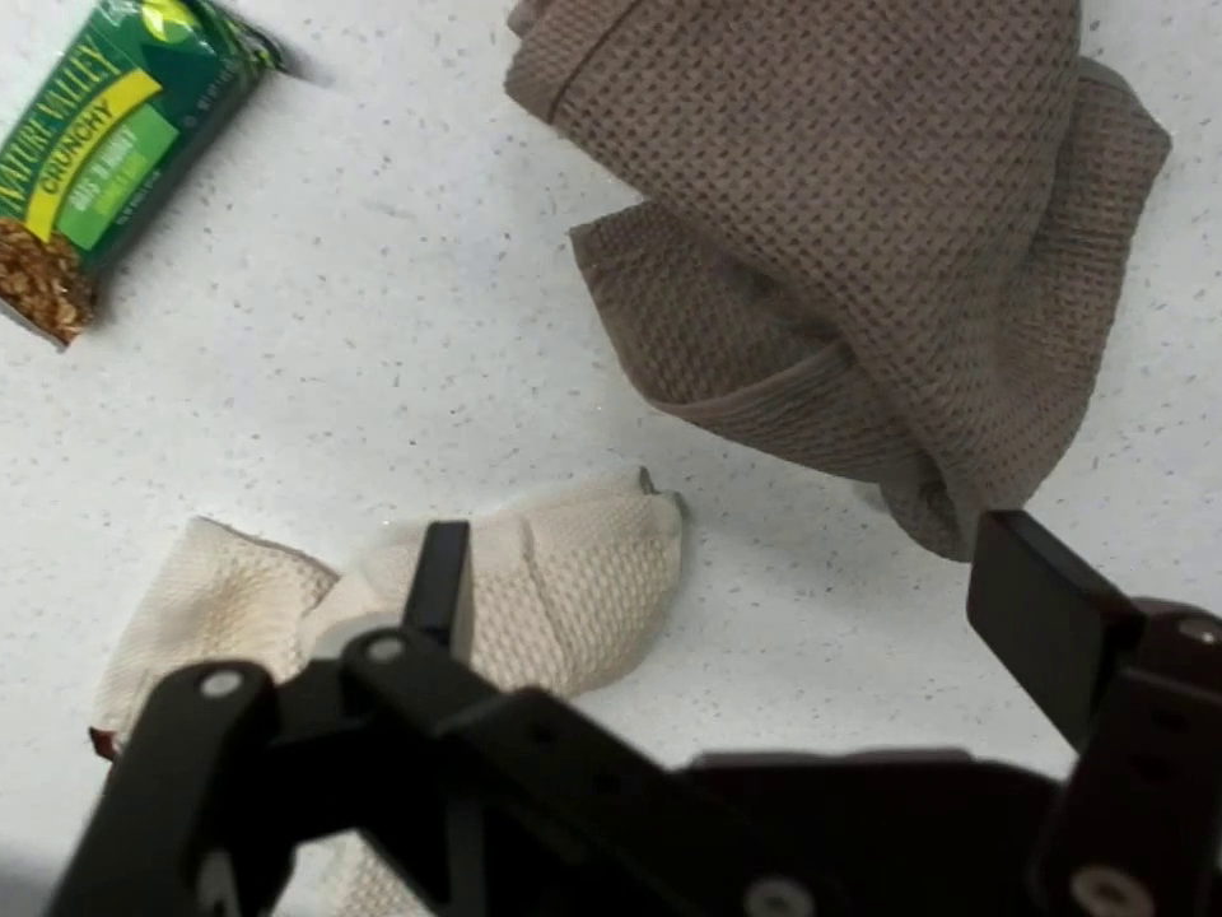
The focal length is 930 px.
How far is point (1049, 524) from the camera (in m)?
0.37
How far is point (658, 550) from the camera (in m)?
0.36
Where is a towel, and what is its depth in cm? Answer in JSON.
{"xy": [575, 552], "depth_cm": 34.4}
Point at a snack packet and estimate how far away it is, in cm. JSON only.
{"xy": [163, 65], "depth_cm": 26.8}
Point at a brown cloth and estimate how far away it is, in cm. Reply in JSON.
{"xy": [892, 167], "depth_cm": 23.5}
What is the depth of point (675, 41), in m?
0.24
